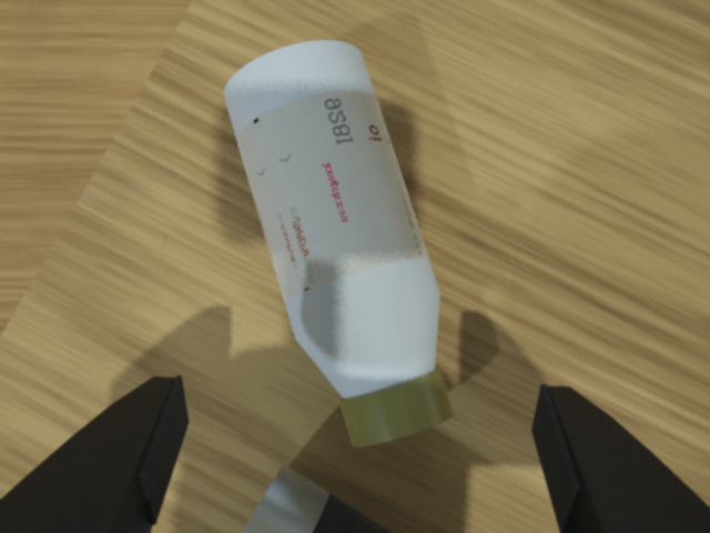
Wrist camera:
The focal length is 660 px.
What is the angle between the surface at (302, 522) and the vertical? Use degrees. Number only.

40

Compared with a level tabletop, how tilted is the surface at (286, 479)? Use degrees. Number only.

76

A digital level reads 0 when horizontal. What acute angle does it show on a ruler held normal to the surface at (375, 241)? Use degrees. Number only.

70

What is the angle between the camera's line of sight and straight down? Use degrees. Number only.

7

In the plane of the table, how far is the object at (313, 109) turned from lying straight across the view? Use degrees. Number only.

73

